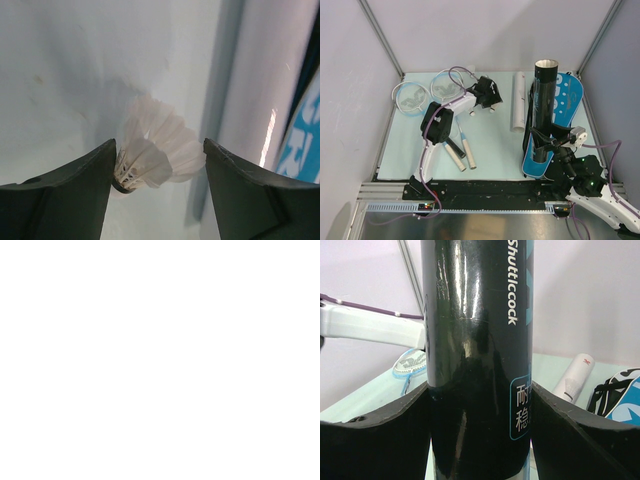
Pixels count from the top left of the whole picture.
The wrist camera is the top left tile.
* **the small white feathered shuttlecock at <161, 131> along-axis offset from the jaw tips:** 0.5 in
